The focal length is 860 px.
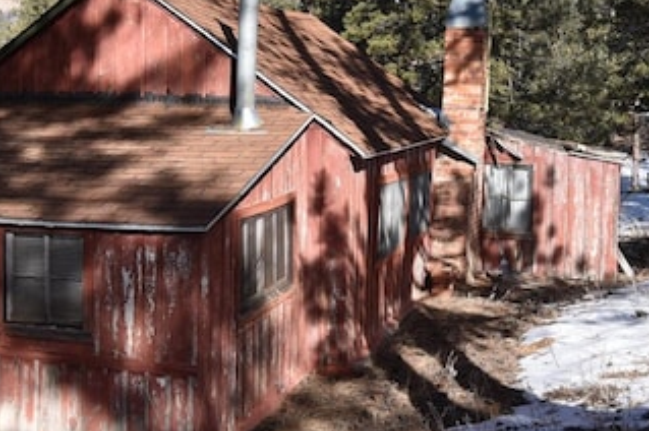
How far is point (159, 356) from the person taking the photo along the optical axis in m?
8.51

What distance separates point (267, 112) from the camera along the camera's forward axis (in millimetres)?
10706

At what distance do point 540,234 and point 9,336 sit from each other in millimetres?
11658

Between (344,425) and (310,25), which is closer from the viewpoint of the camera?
(344,425)

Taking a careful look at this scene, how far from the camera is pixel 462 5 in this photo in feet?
51.1

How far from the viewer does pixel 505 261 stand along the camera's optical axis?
17.9 meters

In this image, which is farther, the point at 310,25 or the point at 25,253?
the point at 310,25

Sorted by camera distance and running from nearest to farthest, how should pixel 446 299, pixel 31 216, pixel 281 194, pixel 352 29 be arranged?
pixel 31 216 < pixel 281 194 < pixel 446 299 < pixel 352 29

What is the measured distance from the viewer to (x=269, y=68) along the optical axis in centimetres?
1146

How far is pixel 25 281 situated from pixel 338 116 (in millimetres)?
4681

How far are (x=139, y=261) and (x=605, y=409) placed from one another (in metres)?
4.67

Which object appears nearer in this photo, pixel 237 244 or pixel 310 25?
pixel 237 244

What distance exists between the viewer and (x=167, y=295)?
27.7 ft

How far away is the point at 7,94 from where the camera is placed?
38.4 ft

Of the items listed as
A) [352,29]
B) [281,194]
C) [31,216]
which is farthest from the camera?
[352,29]

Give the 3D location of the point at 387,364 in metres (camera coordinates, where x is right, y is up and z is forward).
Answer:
(0.83, -1.98, 11.80)

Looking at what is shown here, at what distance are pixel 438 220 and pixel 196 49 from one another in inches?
265

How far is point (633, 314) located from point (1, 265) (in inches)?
329

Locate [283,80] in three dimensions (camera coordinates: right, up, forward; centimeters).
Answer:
(-54, 180, 1127)

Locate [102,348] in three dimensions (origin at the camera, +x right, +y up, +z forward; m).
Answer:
(-2.23, -1.33, 8.63)

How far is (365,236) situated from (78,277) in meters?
4.49

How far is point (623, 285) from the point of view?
16.1 m

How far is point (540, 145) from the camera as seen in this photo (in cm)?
1772
